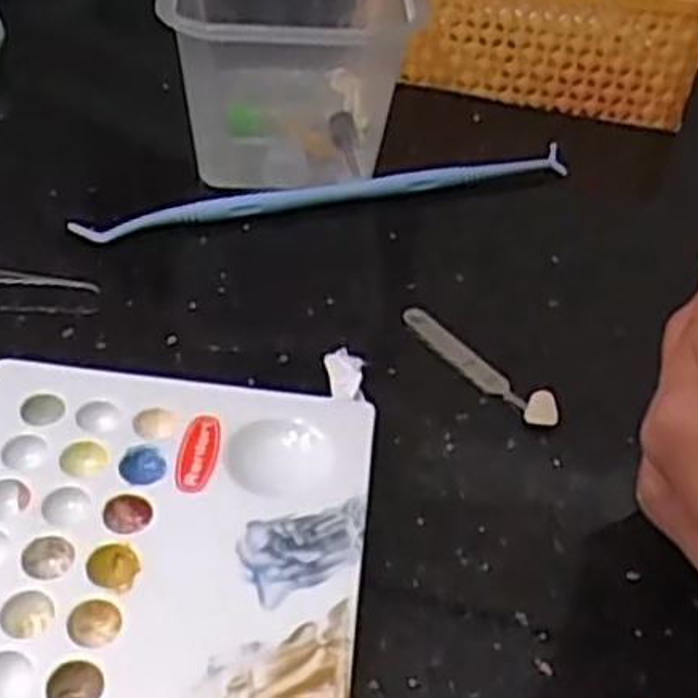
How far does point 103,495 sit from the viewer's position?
0.218 m

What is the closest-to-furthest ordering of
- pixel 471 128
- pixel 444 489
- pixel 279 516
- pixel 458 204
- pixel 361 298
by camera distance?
pixel 279 516 → pixel 444 489 → pixel 361 298 → pixel 458 204 → pixel 471 128

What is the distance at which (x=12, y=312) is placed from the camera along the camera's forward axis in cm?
27.4

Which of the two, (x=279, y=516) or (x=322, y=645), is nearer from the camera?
(x=322, y=645)

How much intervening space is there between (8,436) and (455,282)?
0.457 ft

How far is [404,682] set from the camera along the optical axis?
0.662 feet

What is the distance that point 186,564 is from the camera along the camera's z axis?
20.7cm

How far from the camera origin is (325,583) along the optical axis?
0.205 metres

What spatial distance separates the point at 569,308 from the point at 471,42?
0.136 m

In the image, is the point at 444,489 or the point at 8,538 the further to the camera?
the point at 444,489

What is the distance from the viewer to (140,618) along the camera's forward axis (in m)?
0.196

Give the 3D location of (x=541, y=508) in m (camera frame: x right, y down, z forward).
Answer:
(0.046, 0.038, 0.241)

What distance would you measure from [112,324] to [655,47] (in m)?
0.228

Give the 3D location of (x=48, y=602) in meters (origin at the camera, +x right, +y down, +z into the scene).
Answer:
(-0.060, 0.051, 0.198)

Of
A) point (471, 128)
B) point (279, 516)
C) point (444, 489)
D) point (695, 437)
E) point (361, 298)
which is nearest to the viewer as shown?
point (695, 437)

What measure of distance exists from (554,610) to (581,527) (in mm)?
25

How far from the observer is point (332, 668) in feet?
0.625

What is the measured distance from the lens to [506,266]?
0.311 metres

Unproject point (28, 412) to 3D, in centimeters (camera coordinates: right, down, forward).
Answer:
(-7.6, 1.5, 23.5)

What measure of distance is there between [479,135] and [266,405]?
0.170 m

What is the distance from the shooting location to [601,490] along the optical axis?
24.6cm

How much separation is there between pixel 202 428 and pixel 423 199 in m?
0.132

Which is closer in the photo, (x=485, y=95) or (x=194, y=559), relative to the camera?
(x=194, y=559)
